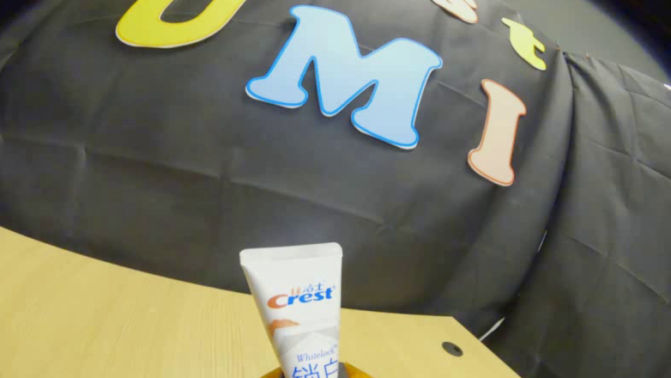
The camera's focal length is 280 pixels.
Operator: What is the depth value of the spot at pixel (476,287)? Use meters. Return JSON.
Robot: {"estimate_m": 0.764}
Operator: Estimate how far the white toothpaste tube at pixel (300,322) lies from the spot at pixel (294,317) in the physical scene. Use meters. Return JSON.
Robot: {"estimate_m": 0.003}
Operator: What's the distance from my viewpoint to the white toothpaste tube at pixel (300,322)? Use meters. Return JSON.
Robot: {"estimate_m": 0.078}
Operator: How far does the spot at pixel (505,320) lie from the point of view of this shot? Use meters. Return JSON.
Robot: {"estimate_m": 0.821}
Operator: More than 0.38 metres between the camera and the spot at pixel (470,236)? Return JSON.
Robot: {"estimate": true}
Operator: Check: the spot at pixel (142,126) nearer than 0.9 metres to camera? Return JSON.
Robot: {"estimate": true}
